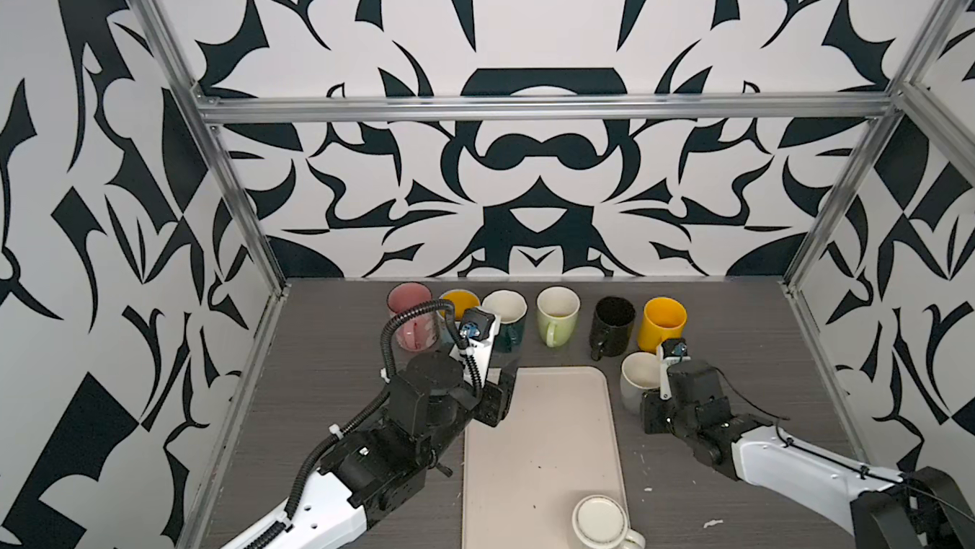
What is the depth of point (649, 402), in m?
0.838
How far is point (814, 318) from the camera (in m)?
1.224
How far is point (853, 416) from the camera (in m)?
1.073
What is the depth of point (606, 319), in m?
1.039
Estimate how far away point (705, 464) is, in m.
0.686
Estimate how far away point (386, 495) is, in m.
0.516
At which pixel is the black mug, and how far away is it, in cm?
(612, 322), 104.1 cm
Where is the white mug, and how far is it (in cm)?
(602, 529), 80.0 cm
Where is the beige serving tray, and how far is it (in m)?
(524, 480), 0.932 m
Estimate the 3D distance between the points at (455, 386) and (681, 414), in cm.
39.0
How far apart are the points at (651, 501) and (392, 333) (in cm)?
61.2
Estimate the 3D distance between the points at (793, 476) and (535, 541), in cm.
43.3
